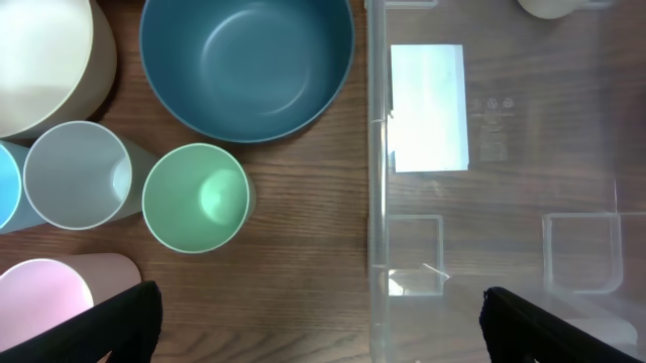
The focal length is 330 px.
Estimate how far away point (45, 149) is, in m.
0.238
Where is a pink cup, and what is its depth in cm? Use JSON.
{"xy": [50, 296], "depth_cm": 26.9}
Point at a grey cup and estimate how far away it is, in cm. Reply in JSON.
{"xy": [80, 173], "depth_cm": 27.4}
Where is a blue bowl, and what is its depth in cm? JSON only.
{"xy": [246, 66], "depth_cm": 31.7}
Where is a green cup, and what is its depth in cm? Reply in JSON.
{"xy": [196, 197], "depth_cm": 30.2}
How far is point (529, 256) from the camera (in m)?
0.314
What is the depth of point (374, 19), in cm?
31.3
